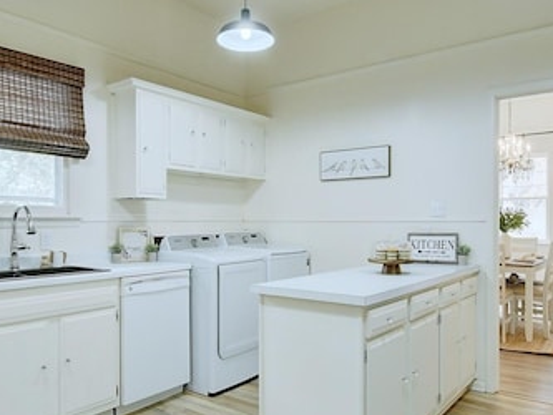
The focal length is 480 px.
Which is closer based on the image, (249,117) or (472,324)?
(472,324)

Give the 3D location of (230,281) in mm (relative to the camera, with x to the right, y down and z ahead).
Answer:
(-357, 568, 3616)

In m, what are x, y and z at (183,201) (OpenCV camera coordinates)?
(-0.85, -0.05, 4.32)

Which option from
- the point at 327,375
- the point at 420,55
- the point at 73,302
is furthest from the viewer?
the point at 420,55

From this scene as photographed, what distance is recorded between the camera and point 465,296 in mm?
3412

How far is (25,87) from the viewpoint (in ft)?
10.5

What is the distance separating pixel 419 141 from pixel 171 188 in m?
2.15

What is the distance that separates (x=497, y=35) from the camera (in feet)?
12.1

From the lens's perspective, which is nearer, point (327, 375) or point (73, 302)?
point (327, 375)

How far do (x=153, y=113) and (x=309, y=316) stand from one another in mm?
2192

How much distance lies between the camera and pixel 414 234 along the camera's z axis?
395 cm

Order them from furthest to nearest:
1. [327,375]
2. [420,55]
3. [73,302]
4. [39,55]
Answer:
[420,55], [39,55], [73,302], [327,375]

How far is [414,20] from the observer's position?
13.3 feet

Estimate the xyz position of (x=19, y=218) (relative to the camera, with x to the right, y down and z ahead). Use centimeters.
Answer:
(-170, 8, 312)

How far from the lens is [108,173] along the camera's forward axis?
3.72m

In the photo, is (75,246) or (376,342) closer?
(376,342)

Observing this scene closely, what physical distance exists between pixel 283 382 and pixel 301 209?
2.44 metres

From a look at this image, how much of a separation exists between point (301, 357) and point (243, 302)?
1.47 meters

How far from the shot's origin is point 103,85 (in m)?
3.73

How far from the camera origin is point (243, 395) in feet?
11.5

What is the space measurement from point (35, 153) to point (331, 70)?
8.71ft

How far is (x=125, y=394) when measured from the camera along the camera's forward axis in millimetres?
3053

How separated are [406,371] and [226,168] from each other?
8.30 feet
